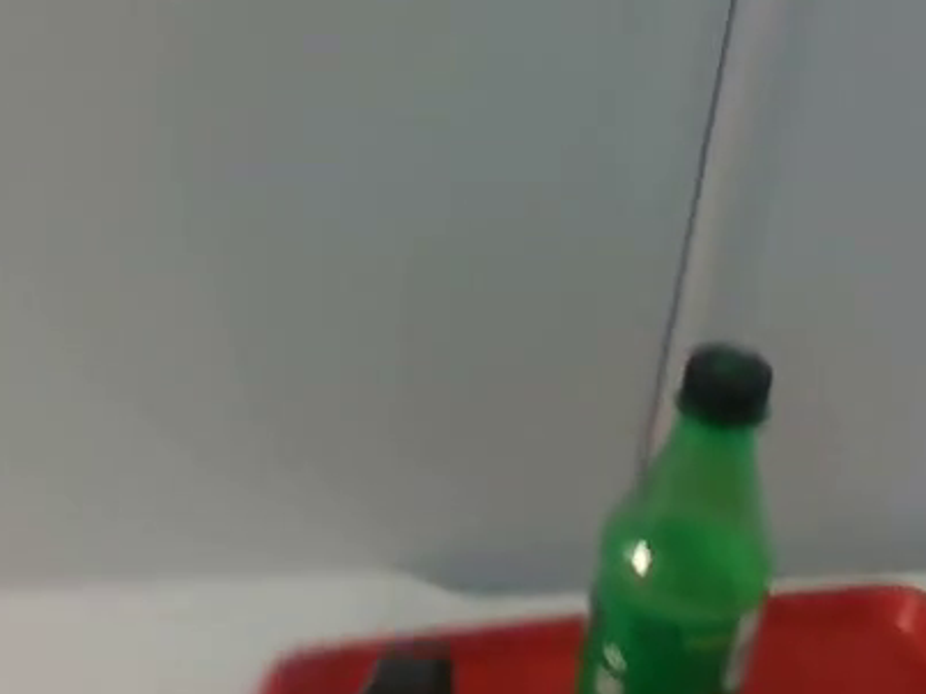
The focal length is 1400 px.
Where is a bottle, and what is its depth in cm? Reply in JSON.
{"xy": [683, 571], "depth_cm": 46.9}
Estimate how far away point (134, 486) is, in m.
0.658
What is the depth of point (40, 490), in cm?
64.7
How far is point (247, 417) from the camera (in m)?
0.652
